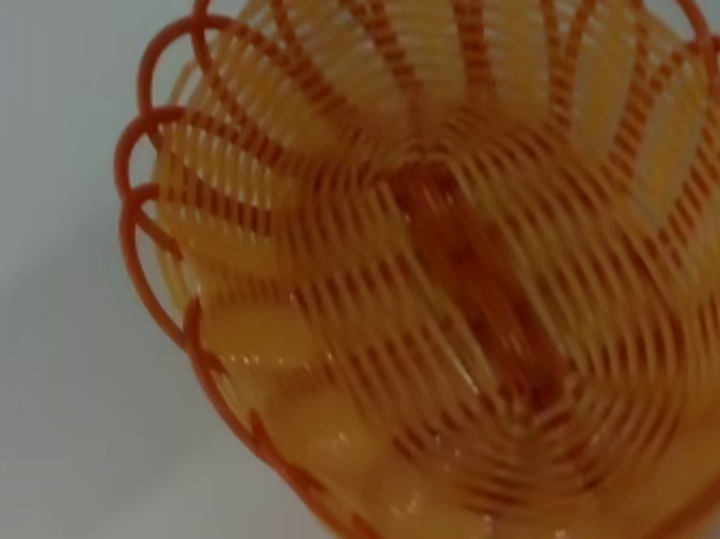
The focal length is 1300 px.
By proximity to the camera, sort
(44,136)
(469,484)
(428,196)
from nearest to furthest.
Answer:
(469,484)
(428,196)
(44,136)

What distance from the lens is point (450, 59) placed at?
336 mm

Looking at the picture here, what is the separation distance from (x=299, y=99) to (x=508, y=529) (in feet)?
0.420

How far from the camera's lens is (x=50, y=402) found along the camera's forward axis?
0.347 m

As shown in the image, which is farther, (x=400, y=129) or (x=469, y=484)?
(x=400, y=129)

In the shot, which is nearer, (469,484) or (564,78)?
(469,484)

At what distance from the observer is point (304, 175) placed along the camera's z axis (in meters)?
0.330

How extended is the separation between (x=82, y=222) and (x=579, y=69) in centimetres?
15.2

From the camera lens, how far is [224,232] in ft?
1.009

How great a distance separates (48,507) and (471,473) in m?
0.112

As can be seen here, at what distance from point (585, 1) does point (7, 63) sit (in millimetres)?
204

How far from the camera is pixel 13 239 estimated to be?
38.5 centimetres

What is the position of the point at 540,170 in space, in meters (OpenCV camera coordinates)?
(0.044, -0.025, 0.318)

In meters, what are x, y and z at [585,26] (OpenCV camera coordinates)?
(0.055, -0.060, 0.316)

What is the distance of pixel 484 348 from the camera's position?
0.294 m

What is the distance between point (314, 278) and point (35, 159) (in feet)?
0.427

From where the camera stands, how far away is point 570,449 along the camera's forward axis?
0.278m

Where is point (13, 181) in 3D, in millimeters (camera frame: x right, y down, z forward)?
(-101, -26, 399)

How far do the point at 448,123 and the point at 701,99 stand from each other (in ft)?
0.223

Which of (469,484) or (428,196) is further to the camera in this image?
(428,196)

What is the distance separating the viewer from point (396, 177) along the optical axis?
0.326m

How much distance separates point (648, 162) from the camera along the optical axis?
305 mm

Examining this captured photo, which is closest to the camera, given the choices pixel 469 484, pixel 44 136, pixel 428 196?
pixel 469 484
